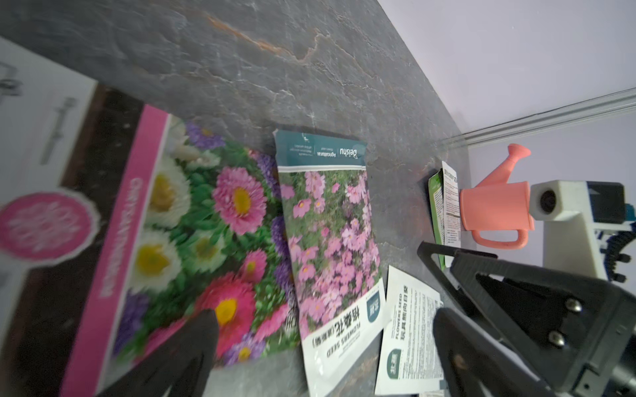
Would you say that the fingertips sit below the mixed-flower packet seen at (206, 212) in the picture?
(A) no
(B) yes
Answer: B
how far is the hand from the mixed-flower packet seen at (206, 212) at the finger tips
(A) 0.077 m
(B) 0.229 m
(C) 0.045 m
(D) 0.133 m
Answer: A
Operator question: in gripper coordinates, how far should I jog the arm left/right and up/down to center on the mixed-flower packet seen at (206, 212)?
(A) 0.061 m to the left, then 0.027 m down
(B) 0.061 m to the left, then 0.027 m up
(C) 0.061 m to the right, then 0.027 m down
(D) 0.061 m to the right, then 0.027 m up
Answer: B
